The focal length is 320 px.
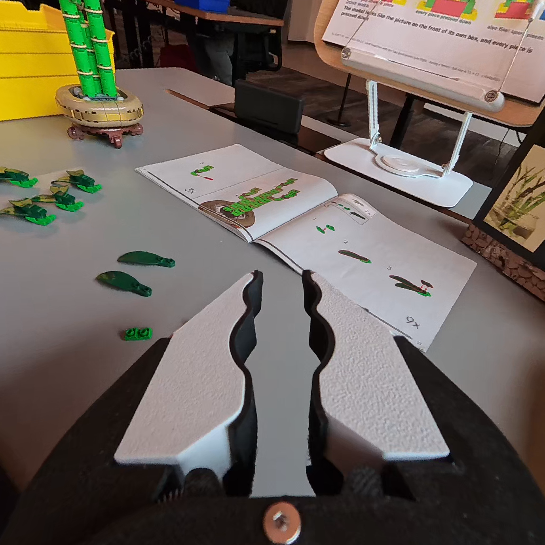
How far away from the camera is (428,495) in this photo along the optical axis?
0.052 meters

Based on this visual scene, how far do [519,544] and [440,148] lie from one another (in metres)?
3.710

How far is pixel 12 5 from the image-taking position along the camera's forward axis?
0.578m

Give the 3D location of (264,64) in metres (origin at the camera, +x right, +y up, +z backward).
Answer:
(-0.051, 1.675, -2.785)

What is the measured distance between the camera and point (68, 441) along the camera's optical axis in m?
0.065

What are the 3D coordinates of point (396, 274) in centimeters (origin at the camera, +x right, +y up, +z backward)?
(12.8, -0.4, -32.2)

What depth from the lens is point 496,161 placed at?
3.036 m

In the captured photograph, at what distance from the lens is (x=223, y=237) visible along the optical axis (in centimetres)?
33.2

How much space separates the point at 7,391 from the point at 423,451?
0.743 ft

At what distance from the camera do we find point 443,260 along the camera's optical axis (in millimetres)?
353

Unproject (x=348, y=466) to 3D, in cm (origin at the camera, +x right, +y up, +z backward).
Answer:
(1.7, -4.3, -6.6)

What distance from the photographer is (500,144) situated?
3.466m

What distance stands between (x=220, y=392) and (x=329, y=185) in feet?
1.313

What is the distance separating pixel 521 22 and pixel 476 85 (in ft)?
0.229

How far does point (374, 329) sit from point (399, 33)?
18.21 inches

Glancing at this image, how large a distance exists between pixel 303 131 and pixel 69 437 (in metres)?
0.651

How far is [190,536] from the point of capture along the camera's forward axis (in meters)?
0.046

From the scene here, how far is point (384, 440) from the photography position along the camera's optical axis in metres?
0.062
